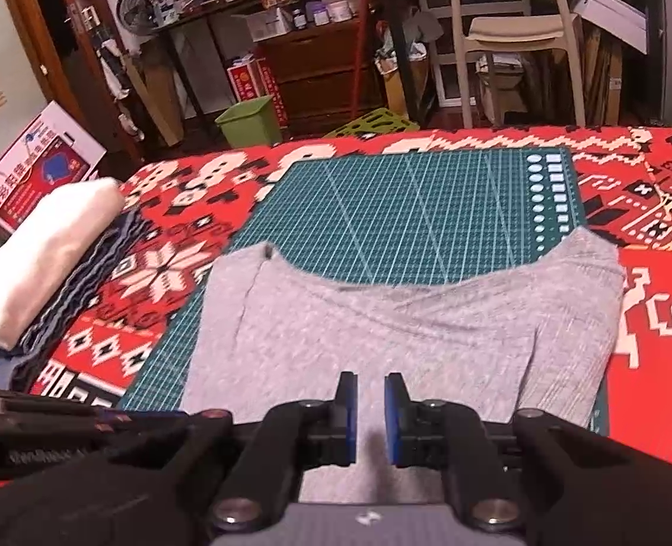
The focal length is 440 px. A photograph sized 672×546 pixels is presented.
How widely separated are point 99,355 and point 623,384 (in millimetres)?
369

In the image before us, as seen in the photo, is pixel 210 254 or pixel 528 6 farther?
pixel 528 6

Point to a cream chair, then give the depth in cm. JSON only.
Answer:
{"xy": [509, 23], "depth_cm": 109.5}

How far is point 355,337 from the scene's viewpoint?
0.784 ft

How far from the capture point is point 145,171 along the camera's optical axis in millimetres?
646

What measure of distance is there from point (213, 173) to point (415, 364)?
42.0 cm

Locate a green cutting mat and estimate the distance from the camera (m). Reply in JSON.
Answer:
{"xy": [414, 207], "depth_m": 0.357}

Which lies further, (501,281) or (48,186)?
(48,186)

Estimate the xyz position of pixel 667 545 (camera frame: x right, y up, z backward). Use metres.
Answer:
(0.042, -0.035, -0.036)

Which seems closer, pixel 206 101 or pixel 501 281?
pixel 501 281

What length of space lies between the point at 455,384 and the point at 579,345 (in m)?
0.065

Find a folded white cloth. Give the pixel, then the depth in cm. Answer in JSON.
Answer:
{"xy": [40, 254], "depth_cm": 35.3}

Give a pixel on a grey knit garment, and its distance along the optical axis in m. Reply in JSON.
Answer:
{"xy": [402, 325], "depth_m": 0.234}

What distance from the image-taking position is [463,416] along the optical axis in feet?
0.290

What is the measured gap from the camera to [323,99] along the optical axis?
177.2cm

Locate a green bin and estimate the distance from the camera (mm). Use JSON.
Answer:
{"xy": [248, 121], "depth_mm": 1738}

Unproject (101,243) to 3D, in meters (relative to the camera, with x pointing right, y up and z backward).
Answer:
(-0.249, 0.031, -0.419)

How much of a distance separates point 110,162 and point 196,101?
69.0 centimetres

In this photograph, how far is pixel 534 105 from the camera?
1441 millimetres

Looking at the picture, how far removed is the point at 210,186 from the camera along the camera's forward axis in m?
0.513

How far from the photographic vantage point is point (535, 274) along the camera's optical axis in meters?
0.232

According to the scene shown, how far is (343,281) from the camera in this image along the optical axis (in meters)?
0.284
